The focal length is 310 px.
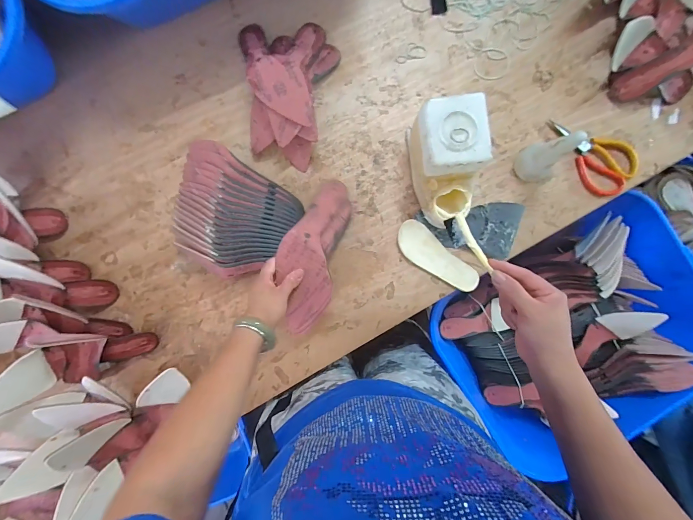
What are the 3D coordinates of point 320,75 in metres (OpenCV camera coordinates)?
(-0.052, -0.364, 0.623)

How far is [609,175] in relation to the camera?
0.624m

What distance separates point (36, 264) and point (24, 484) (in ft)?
1.204

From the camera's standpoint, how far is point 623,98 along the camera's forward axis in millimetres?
618

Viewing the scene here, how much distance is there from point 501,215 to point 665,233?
0.506 metres

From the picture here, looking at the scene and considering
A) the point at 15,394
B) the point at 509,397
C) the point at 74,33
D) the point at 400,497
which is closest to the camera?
the point at 400,497

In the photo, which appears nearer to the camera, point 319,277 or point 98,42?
point 319,277

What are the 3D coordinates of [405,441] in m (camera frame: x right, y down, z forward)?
(0.052, 0.159, 0.274)

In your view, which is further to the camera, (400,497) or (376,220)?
(376,220)

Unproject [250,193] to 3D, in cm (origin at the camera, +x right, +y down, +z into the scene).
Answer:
(-17.5, -12.1, 57.3)

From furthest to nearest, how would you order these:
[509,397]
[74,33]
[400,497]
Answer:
[509,397], [74,33], [400,497]

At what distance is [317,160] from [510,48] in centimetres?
44.8

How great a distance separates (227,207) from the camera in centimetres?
55.4

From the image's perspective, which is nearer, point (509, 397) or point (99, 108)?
point (99, 108)

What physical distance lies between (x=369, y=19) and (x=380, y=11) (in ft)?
0.088

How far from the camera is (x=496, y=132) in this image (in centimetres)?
64.2

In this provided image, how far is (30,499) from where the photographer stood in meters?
0.593

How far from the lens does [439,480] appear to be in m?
0.218

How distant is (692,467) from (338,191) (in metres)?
0.946

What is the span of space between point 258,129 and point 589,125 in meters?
0.637

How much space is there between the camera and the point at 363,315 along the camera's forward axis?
2.049ft

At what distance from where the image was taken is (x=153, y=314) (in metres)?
0.623

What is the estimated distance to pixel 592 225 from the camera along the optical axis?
2.387 ft
